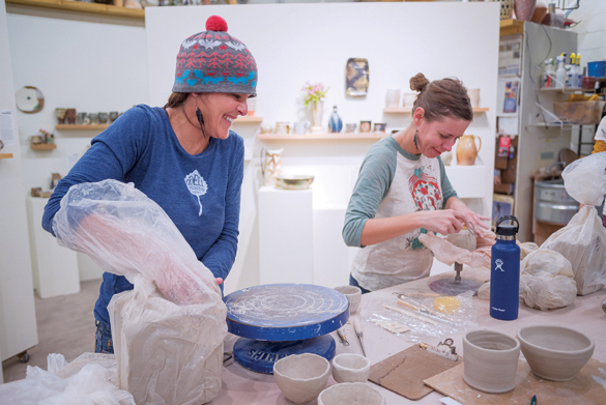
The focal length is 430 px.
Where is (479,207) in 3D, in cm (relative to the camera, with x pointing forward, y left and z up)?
(403, -164, -5)

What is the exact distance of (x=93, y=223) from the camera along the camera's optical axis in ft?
2.75

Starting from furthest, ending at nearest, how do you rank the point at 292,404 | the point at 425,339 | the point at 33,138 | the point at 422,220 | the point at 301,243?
the point at 33,138 > the point at 301,243 > the point at 422,220 > the point at 425,339 > the point at 292,404

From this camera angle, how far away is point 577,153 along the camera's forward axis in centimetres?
524

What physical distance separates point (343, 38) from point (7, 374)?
3.59 meters

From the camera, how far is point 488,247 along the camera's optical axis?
1667 millimetres

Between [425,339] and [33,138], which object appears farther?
[33,138]

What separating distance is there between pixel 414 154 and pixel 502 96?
3675mm

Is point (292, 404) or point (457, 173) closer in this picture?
point (292, 404)

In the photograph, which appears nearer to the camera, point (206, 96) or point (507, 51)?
point (206, 96)

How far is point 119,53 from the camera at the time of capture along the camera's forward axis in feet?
15.7

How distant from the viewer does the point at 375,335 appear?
119 cm

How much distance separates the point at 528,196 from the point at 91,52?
16.7 ft

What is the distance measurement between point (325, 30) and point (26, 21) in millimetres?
3046

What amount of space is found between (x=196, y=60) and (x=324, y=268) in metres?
2.85

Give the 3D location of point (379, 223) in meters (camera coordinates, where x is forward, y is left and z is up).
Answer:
(1.47, -0.26, -0.07)

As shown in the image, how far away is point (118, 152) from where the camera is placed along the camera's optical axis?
3.66 feet

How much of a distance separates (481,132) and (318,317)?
11.6 ft

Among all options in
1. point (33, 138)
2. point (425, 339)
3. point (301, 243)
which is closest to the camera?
point (425, 339)

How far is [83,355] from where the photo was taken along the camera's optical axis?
3.44ft

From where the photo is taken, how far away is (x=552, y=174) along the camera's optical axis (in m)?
4.95

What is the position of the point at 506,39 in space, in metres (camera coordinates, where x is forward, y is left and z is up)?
(4.75, -2.23, 1.78)

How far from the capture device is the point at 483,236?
65.9 inches
